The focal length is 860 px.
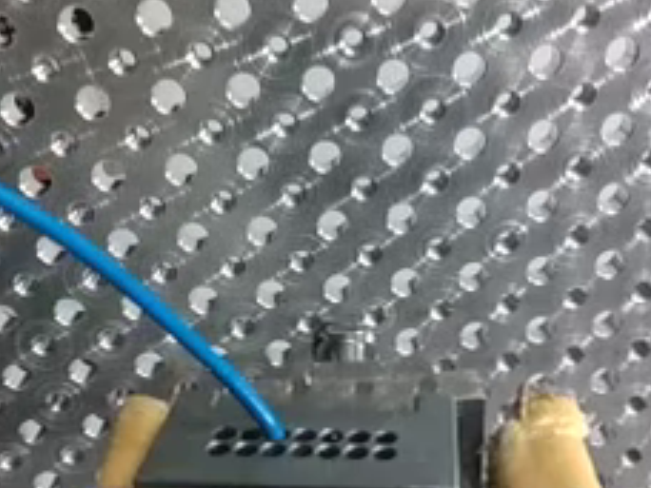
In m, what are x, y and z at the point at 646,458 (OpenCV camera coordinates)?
(0.104, 0.069, 0.274)

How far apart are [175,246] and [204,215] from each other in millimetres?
13

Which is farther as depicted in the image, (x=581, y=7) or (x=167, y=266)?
(x=167, y=266)

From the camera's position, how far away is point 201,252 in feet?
0.809

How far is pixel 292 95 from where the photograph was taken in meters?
0.231

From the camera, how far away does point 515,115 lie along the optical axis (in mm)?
233

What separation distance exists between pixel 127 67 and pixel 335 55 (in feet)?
0.178

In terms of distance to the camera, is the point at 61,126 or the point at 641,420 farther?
the point at 641,420

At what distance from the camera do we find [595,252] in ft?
0.813

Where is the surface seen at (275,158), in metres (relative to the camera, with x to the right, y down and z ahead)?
(-0.014, -0.023, 0.237)

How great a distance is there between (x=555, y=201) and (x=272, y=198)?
0.261 feet

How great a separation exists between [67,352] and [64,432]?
0.095ft

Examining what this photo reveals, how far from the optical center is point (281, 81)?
0.753 feet

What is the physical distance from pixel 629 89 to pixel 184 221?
12.6 centimetres

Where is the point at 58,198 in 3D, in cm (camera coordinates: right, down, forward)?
(-7.4, -1.2, 24.0)

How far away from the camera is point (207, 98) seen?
23.1 cm

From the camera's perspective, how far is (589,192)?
241 mm

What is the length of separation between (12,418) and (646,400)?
19.8 centimetres

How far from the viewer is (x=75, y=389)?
0.262 m

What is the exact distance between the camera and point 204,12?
0.731 ft
